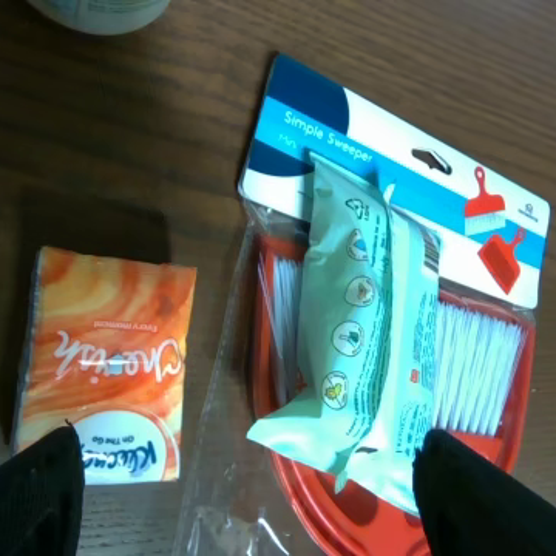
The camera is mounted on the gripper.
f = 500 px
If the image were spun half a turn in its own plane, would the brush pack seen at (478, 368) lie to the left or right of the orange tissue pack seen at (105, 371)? Left.
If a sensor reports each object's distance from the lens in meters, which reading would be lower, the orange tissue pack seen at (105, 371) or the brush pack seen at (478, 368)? The orange tissue pack.
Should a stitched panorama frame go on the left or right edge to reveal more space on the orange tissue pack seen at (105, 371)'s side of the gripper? Left.
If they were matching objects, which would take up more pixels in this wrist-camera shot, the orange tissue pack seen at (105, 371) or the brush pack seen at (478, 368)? The orange tissue pack.
